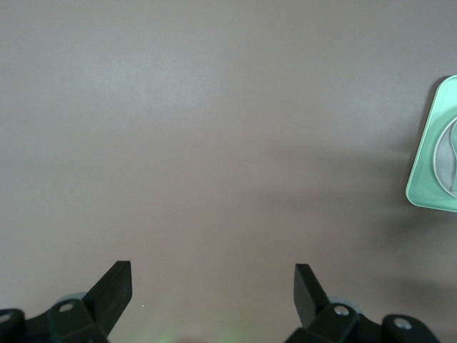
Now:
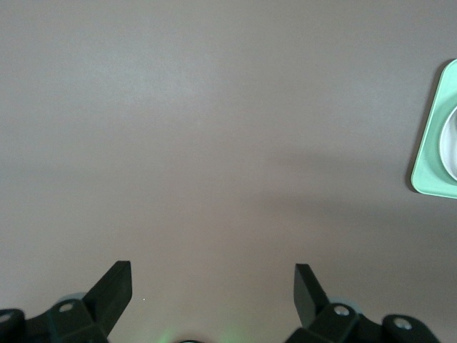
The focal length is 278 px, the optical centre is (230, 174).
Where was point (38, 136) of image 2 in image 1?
[39, 144]
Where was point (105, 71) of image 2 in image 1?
[106, 81]
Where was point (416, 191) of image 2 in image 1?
[410, 202]
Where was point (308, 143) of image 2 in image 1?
[306, 156]
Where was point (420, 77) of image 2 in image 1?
[416, 93]
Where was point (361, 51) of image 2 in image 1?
[359, 66]
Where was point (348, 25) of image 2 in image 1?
[346, 41]
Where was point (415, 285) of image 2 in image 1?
[407, 294]
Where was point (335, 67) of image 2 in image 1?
[334, 82]
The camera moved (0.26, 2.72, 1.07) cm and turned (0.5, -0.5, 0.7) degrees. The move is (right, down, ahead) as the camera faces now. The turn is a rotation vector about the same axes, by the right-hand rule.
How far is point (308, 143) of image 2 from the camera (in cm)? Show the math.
Same point in image 1: (306, 156)
Lens distortion: small
Without the rotation = (306, 156) rotated by (-0.5, 0.5, -0.7) degrees = (308, 157)
Parallax in y = 157 - 143 = 14 px
Pixels from centre = 157 - 174 = -17 px
Depth = (focal length * move down - pixels from centre * move ahead) / parallax = (278 * 2.72 - (-17) * 1.07) / 14 = (756.16 - (-18.19)) / 14 = 774.35 / 14 = 55.3 cm
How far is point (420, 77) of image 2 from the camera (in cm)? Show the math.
Same point in image 1: (416, 93)
Lens distortion: small
Without the rotation = (416, 93) rotated by (-0.5, 0.5, -0.7) degrees = (418, 93)
Parallax in y = 93 - 77 = 16 px
Pixels from centre = 93 - 174 = -81 px
Depth = (focal length * move down - pixels from centre * move ahead) / parallax = (278 * 2.72 - (-81) * 1.07) / 16 = (756.16 - (-86.67)) / 16 = 842.83 / 16 = 52.7 cm
